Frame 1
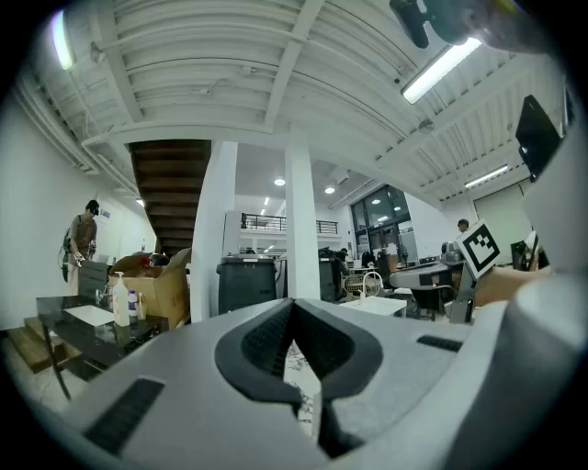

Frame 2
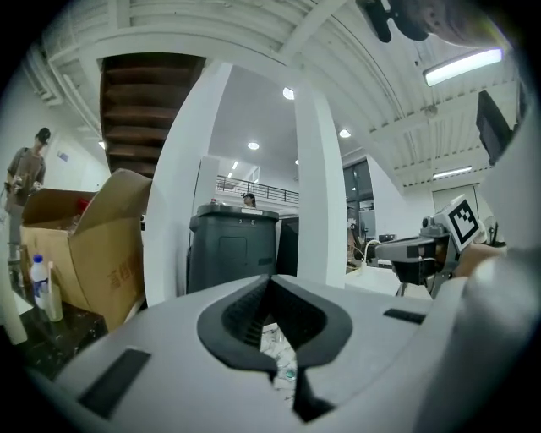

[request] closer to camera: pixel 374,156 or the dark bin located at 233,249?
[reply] dark bin located at 233,249
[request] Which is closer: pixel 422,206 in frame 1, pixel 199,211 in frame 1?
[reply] pixel 199,211 in frame 1
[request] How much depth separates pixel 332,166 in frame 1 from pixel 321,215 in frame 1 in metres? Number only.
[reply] 2.16
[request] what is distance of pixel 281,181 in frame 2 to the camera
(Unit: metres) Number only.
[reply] 7.19
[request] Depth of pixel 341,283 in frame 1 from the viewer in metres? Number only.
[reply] 1.95
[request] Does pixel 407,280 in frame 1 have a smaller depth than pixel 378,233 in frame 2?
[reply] yes
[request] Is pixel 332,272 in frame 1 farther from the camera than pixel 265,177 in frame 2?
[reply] no
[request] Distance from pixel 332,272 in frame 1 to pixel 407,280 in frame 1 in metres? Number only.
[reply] 1.58
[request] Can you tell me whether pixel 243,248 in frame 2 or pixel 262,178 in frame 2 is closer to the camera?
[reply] pixel 243,248 in frame 2
